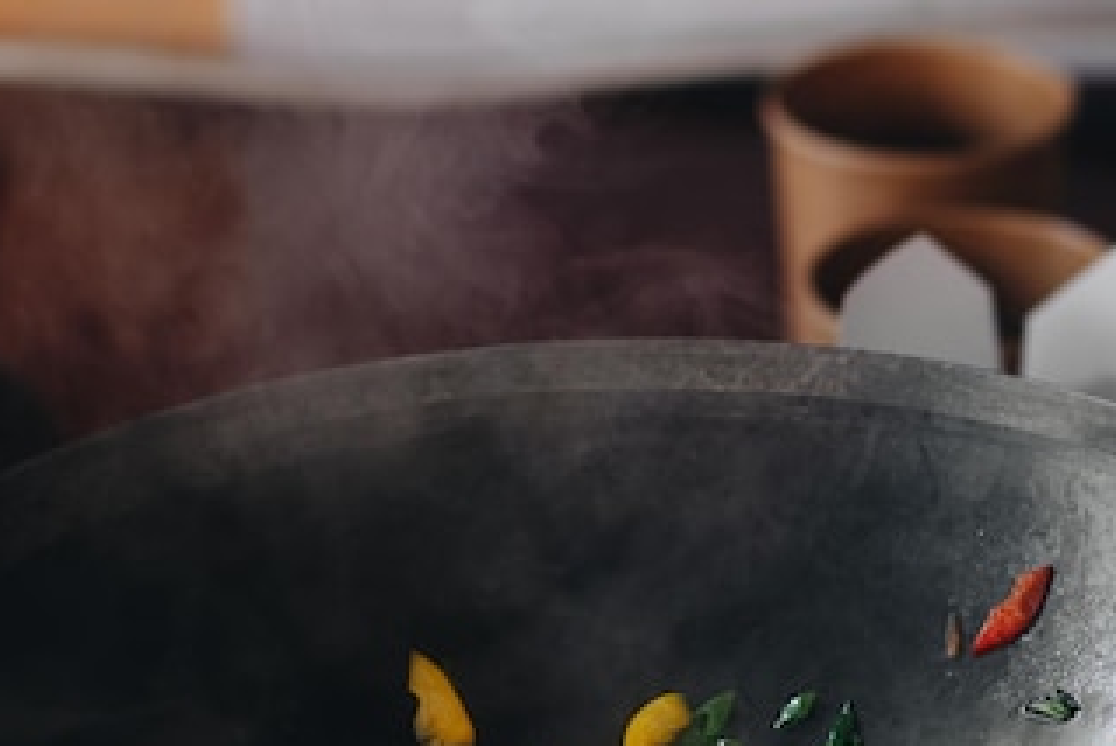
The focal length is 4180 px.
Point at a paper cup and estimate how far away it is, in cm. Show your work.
Pixel: (967, 239)
Opposite edges: (792, 299), (1107, 243)
Span in pixels = sqrt((1107 - 792)**2 + (299 - 243)**2) = 320 px
True span ~ 8.1 cm
Distance from the camera = focal length * true span / span in pixels = 4180 * 8.1 / 320 = 105.8 cm
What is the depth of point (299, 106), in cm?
133.3
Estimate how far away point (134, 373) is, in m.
1.211
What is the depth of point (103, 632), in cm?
90.3
